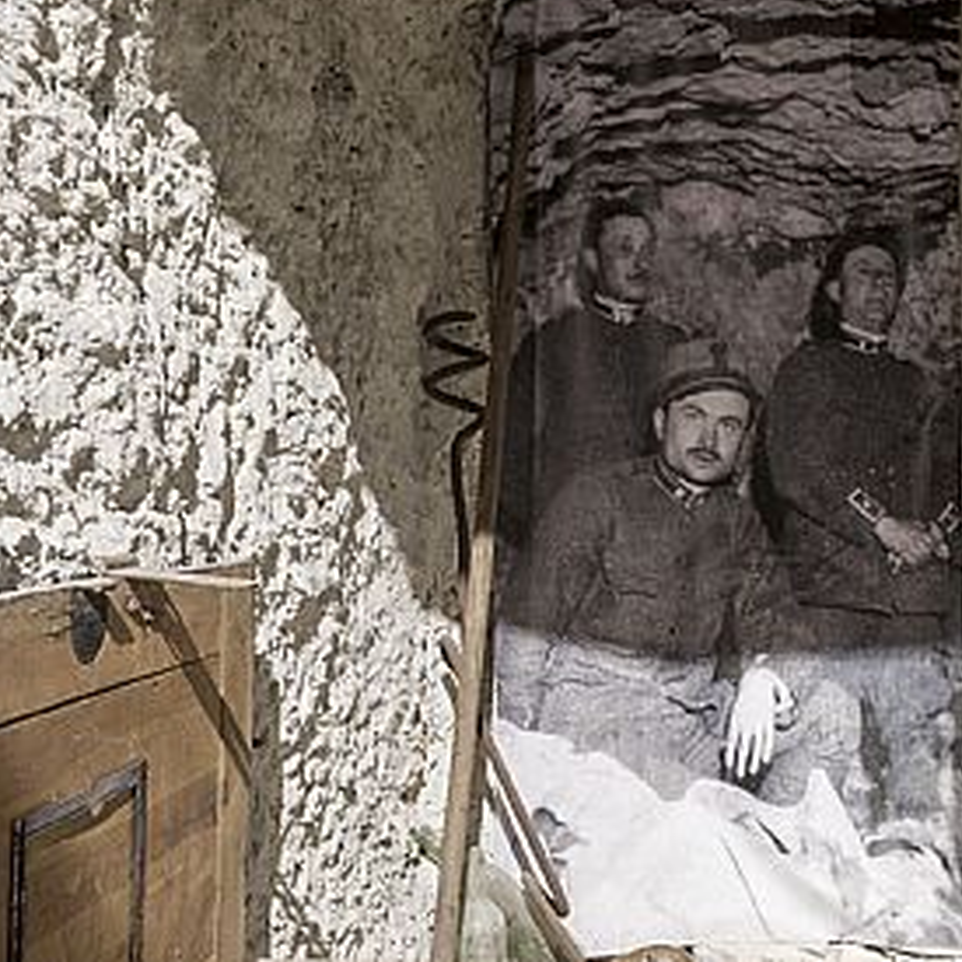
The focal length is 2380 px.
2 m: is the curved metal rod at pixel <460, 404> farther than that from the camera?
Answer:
yes
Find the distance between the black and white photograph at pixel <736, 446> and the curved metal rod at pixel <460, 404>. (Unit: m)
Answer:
My estimate is 0.564 m.
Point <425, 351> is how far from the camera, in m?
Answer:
It's roughly 4.800 m from the lens.
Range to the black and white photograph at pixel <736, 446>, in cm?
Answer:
I'd estimate 481.0 cm.
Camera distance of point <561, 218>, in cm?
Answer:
Around 482.6 cm.
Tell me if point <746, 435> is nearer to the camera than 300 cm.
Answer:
no
